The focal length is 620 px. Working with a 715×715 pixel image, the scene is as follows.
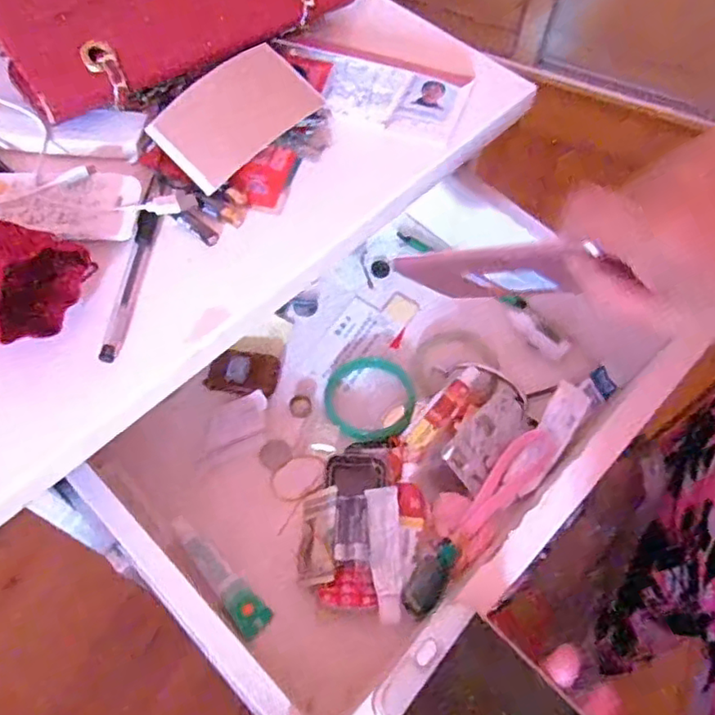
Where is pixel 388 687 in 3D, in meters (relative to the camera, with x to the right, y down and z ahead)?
(0.014, 0.149, 0.281)

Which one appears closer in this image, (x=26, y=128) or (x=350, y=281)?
(x=26, y=128)

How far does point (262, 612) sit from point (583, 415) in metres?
0.286

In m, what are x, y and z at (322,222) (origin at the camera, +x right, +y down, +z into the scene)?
(-0.024, -0.092, 0.424)

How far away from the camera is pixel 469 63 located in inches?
19.32

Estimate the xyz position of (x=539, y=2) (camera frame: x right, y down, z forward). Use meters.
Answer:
(0.309, -0.601, 1.052)

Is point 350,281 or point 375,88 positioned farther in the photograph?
point 350,281

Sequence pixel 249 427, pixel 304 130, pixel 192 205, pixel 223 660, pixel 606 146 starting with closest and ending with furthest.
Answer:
1. pixel 223 660
2. pixel 192 205
3. pixel 304 130
4. pixel 249 427
5. pixel 606 146

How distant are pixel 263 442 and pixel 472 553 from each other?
181 millimetres

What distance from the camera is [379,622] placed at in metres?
0.417

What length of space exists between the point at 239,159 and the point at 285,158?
0.109 ft

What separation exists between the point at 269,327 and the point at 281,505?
159 mm

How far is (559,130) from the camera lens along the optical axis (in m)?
1.133

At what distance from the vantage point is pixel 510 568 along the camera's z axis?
13.48 inches

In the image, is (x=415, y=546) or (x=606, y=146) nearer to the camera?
(x=415, y=546)

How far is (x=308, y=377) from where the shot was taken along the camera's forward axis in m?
0.528

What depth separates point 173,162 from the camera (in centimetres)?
41.5

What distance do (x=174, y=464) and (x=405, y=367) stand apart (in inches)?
8.03

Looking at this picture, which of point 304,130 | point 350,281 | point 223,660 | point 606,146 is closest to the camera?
point 223,660

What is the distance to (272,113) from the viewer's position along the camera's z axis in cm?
43.4

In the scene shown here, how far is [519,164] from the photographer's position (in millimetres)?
1224

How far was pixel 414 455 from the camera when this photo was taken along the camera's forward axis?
492 mm

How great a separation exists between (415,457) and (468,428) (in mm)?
47
